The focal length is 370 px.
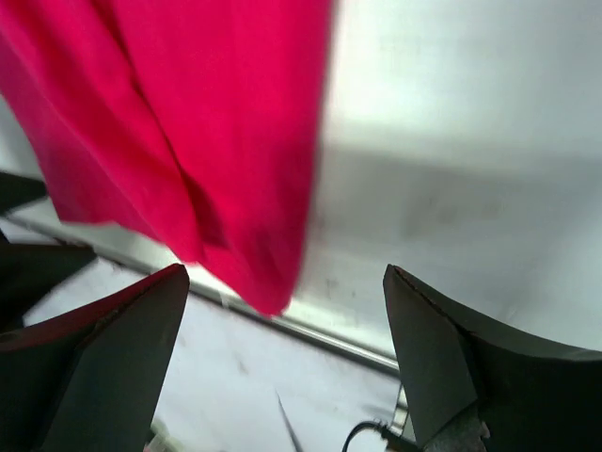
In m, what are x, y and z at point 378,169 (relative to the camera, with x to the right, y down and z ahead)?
(0.028, -0.023, 0.134)

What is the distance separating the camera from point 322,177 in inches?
5.83

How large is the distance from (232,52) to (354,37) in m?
0.043

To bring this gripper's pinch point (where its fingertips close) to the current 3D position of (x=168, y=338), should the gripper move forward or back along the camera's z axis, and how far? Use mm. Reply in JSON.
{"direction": "back", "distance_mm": 23}

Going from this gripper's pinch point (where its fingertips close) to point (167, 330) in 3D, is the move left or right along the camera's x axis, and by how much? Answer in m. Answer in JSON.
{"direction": "left", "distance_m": 0.040}

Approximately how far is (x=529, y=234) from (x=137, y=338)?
12.9 cm

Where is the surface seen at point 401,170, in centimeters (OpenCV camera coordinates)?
(3.5, -2.1, 13.1)

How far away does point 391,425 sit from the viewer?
239 millimetres

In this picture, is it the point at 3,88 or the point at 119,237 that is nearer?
the point at 3,88

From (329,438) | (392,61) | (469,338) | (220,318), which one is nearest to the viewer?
(469,338)

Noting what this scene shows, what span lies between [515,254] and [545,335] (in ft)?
0.143

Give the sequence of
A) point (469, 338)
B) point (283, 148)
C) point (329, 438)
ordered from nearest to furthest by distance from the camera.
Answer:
point (469, 338)
point (283, 148)
point (329, 438)

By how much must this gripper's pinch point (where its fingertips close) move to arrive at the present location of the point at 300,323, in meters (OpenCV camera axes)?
(0.005, 0.039, 0.073)

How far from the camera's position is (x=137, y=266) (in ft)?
0.903

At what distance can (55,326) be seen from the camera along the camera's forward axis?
8.2 cm

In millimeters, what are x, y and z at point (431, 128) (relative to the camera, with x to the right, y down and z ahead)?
(41, -33, 117)

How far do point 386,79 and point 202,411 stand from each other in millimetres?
435

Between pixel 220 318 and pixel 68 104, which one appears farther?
pixel 220 318

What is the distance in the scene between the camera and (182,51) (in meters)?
0.136

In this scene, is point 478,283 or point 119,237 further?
point 119,237

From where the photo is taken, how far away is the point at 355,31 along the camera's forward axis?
0.359 ft

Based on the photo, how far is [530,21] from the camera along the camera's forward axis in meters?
0.090

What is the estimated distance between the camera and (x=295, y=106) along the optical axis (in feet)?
0.426

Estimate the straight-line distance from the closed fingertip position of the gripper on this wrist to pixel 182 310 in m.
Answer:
0.043

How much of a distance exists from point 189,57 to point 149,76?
0.080ft

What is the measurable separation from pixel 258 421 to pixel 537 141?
35.6 cm

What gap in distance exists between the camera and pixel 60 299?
16.01 inches
